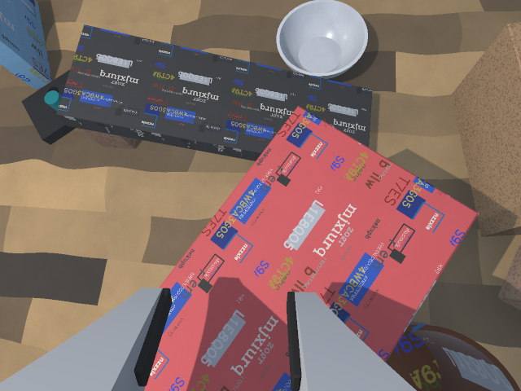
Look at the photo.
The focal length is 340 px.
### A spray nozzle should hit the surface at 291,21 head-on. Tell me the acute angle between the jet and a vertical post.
68 degrees

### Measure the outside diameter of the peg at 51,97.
1.5 centimetres

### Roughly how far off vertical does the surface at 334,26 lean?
40 degrees

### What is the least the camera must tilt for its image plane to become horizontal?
16 degrees

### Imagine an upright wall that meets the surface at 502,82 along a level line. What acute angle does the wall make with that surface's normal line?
90 degrees

